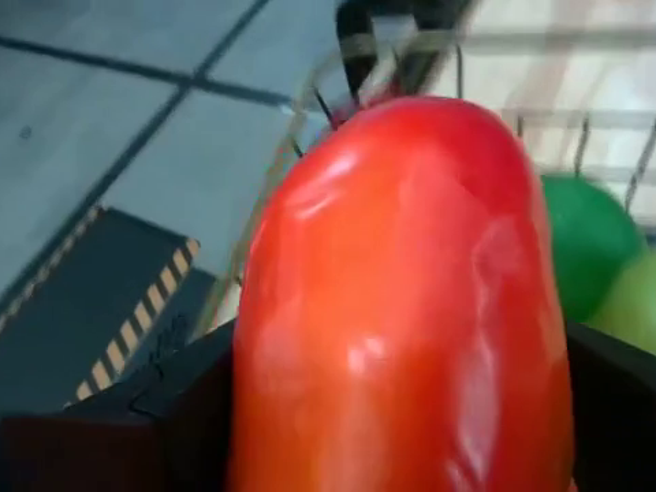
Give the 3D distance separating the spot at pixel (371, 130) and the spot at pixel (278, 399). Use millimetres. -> 49 millimetres.
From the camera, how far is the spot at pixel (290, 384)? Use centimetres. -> 6.7 centimetres.
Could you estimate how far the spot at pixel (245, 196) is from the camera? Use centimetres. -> 146.7 centimetres.
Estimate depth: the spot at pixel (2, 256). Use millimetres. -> 1629 millimetres.
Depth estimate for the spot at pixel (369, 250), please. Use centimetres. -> 6.9 centimetres.
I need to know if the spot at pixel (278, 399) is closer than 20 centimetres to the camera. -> Yep.
